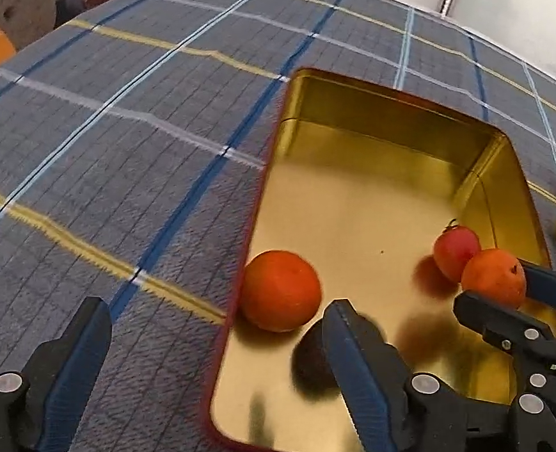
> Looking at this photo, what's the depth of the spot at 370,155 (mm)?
About 285 millimeters.
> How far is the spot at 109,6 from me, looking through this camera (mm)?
About 372 millimeters.
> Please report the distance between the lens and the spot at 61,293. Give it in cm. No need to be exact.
About 18 centimeters.
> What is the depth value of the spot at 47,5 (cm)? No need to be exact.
About 120 centimeters.
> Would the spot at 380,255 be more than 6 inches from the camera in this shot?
Yep.
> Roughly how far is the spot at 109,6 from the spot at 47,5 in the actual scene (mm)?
About 1269 millimeters.
